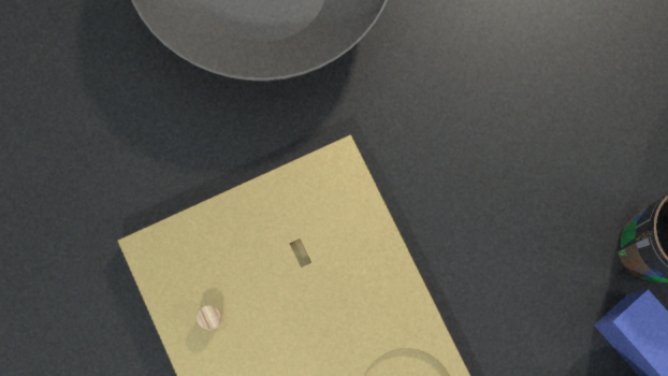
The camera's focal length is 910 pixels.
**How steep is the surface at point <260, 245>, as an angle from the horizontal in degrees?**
0 deg

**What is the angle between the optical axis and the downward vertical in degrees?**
12 deg

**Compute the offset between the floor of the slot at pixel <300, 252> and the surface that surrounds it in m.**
0.007 m

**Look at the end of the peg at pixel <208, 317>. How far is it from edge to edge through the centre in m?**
0.013 m

